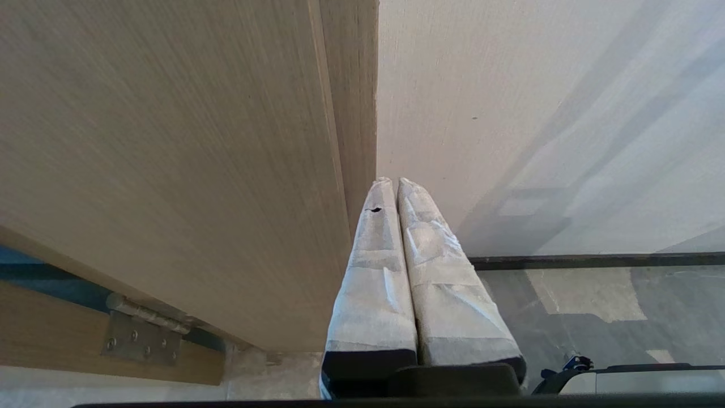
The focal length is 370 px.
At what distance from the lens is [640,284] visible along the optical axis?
0.714m

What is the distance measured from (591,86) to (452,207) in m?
0.240

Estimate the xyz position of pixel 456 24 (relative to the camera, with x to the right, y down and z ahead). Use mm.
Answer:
(69, -138, 275)

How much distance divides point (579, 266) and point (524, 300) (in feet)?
0.464

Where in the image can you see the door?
(170, 159)

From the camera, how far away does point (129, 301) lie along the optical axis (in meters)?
0.355

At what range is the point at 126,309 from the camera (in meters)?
0.355

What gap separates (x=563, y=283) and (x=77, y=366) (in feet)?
2.461

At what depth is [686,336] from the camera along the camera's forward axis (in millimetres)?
666

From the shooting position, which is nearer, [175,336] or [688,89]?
[688,89]

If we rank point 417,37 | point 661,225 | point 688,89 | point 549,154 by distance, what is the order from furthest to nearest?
point 661,225 > point 549,154 > point 688,89 > point 417,37

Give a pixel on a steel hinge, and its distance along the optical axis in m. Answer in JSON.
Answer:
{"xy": [141, 338], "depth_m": 0.390}

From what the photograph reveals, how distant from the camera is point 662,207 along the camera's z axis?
1.779ft

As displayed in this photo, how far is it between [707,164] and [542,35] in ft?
1.082

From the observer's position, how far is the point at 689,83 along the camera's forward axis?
0.331 m

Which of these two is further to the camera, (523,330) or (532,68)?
(523,330)

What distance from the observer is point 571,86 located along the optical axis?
13.04 inches

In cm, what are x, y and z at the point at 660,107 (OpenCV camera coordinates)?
(28.9, -9.9, 35.7)

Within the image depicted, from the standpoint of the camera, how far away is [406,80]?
32.1cm
